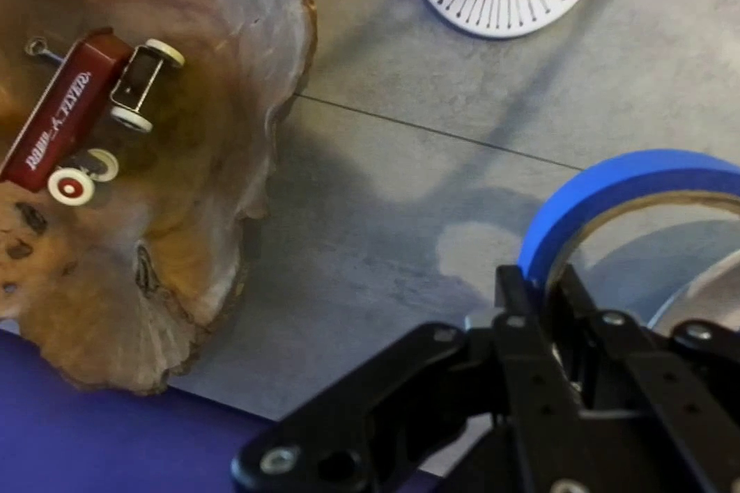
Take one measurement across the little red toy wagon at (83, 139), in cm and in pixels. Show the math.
True size: about 9.9 cm
Edges: (67, 204), (111, 29)
Size in the image = sqrt((111 - 67)^2 + (204 - 29)^2) = 180 px
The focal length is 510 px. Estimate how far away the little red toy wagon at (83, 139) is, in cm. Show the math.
Depth = focal length * true size / size in the image = 510 * 9.9 / 180 = 28.1 cm
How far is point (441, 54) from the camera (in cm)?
28.7
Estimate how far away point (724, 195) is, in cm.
14.1
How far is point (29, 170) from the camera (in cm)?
27.3
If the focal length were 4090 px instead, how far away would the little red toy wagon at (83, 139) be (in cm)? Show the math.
Depth = focal length * true size / size in the image = 4090 * 9.9 / 180 = 224.9 cm
